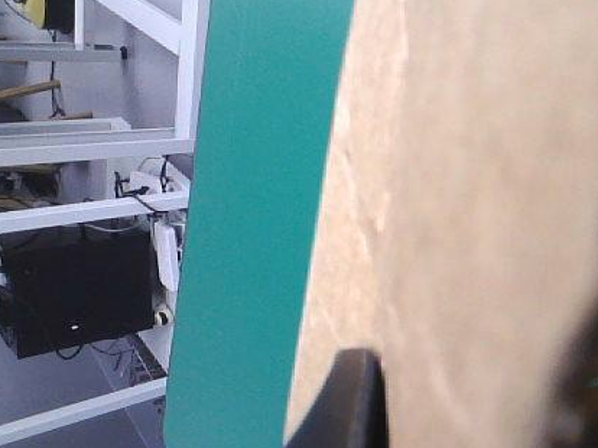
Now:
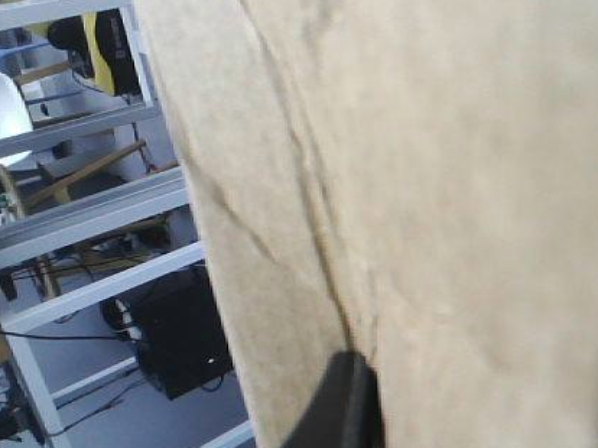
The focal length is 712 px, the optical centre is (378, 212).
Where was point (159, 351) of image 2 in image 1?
[21, 305]
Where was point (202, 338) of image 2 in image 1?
[72, 302]
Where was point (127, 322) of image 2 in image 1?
out of view
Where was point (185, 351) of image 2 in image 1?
[50, 311]
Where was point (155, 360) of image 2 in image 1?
[13, 313]
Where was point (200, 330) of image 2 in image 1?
[72, 292]
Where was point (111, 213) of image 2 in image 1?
[11, 148]
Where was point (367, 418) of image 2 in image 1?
on the gripper
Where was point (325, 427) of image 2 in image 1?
on the gripper
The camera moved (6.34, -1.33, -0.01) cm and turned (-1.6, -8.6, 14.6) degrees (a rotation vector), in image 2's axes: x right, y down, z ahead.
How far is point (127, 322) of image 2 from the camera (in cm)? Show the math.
In image 1: out of view, so can't triangulate
Estimated depth ≈ 239.6 cm
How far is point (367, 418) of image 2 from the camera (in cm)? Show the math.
In image 1: it moves with the camera, so can't triangulate
Estimated depth ≈ 9.5 cm
